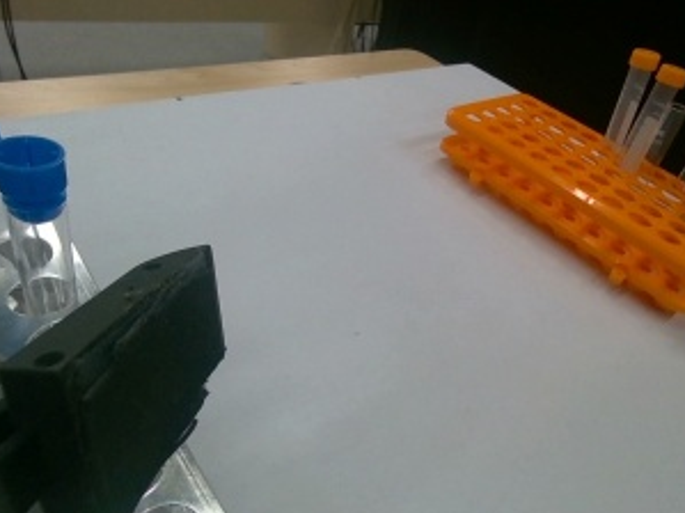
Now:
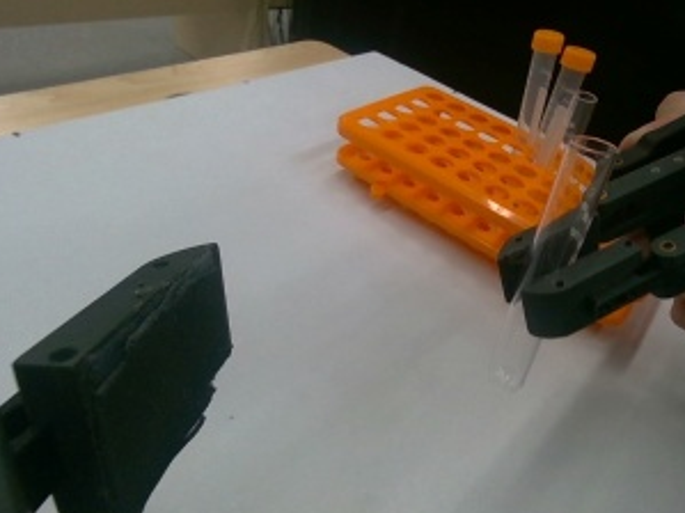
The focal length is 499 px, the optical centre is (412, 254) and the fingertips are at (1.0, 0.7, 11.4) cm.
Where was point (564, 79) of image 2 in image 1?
[657, 93]
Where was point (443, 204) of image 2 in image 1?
[534, 194]
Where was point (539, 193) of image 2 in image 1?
[624, 192]
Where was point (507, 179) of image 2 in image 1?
[595, 177]
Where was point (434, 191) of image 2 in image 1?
[528, 181]
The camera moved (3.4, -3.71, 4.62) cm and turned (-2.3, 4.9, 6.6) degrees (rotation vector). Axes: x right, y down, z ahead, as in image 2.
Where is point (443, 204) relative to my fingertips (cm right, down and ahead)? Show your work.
Match in image 1: (534, 194)
Lens distortion: small
With the camera's turn undone = (534, 194) rotated by (2.3, -4.9, -6.6) degrees = (482, 164)
Shift in y = 164 - 204 = -40 px
Pixels from centre = 164 - 254 = -90 px
Depth = (focal length * move down - pixels from centre * move ahead) / shift = (499 * (-3.71) - (-90) * 4.62) / (-40) = (-1851.29 - (-415.8)) / (-40) = -1435.49 / (-40) = 35.9 cm
Right of the camera = (x - centre x) * depth / focal length = (443 - 412) * 35.9 / 499 = 2.2 cm
Down from the camera = (y - centre y) * depth / focal length = (204 - 254) * 35.9 / 499 = -3.6 cm
Offset = (right, down, depth) - fingertips = (2.2, -3.6, 35.9) - (1.0, 0.7, 11.4) = (1.2, -4.3, 24.5) cm
Between the fingers? no
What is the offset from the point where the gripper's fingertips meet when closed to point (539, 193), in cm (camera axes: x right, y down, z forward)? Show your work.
Match in image 1: (624, 192)
Lens distortion: small
With the camera's turn undone = (624, 192) rotated by (2.3, -4.9, -6.6) degrees = (567, 153)
Shift in y = 153 - 193 = -40 px
Pixels from centre = 153 - 254 = -101 px
Depth = (focal length * move down - pixels from centre * move ahead) / shift = (499 * (-3.71) - (-101) * 4.62) / (-40) = (-1851.29 - (-466.62)) / (-40) = -1384.67 / (-40) = 34.6 cm
Right of the camera = (x - centre x) * depth / focal length = (539 - 412) * 34.6 / 499 = 8.8 cm
Down from the camera = (y - centre y) * depth / focal length = (193 - 254) * 34.6 / 499 = -4.2 cm
Offset = (right, down, depth) - fingertips = (8.8, -4.2, 34.6) - (1.0, 0.7, 11.4) = (7.8, -4.9, 23.2) cm
Between the fingers? no
